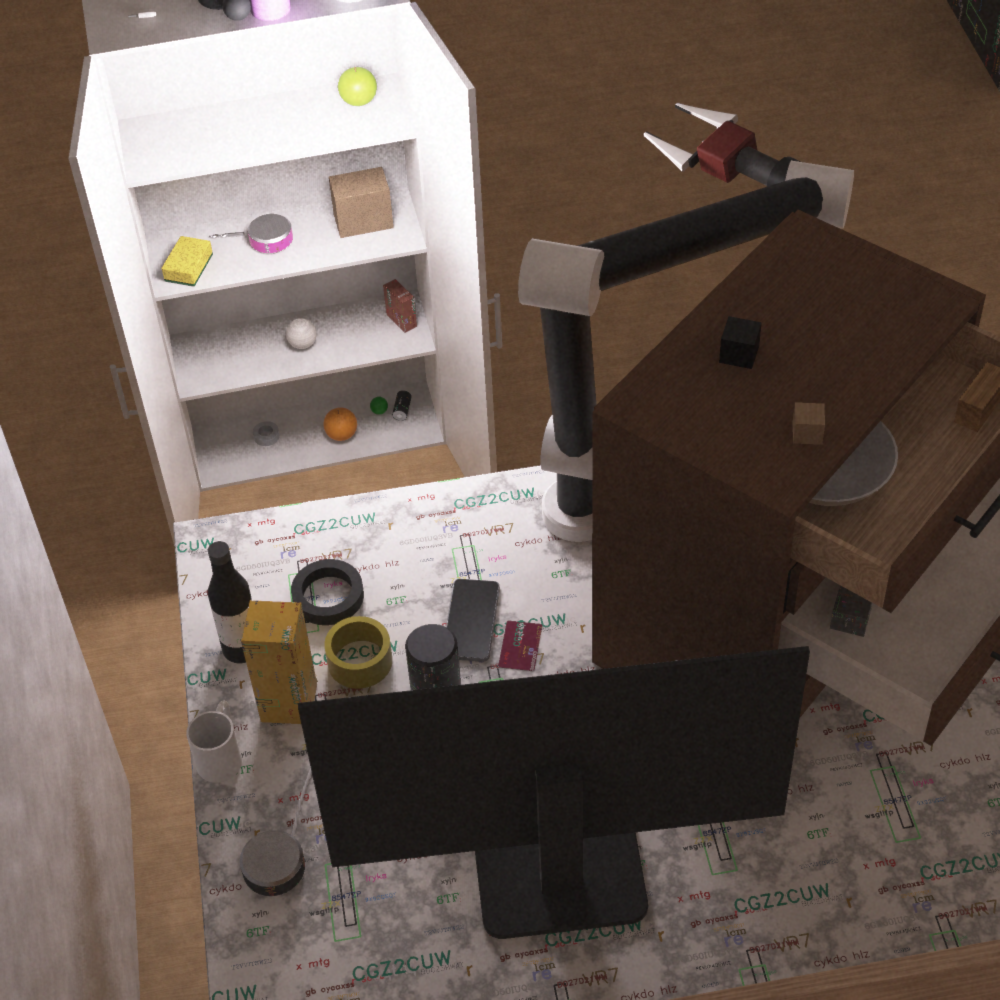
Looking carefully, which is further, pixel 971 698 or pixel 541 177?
pixel 541 177

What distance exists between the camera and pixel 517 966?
237.4 centimetres

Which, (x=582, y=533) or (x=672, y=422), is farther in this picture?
(x=582, y=533)

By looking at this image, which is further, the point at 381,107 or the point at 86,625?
the point at 86,625

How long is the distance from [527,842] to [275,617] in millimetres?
464

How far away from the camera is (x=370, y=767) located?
2.201 m

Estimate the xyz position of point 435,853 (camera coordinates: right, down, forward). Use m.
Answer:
(-0.084, 0.458, 2.371)

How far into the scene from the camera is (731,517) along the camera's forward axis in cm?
222.7

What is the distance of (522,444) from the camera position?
12.980 feet

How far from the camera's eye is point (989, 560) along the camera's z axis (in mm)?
2491

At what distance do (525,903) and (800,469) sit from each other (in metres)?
0.694

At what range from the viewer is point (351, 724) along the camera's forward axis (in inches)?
83.75

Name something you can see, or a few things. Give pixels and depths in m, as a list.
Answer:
- can (272, 863): 2.445 m
- block (808, 423): 2.201 m

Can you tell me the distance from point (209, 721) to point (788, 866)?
82.2 centimetres

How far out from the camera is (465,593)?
9.063ft

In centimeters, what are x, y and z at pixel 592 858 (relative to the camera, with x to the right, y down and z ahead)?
(12.4, 48.2, 246.1)

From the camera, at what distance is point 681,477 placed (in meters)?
2.242

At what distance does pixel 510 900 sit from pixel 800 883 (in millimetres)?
387
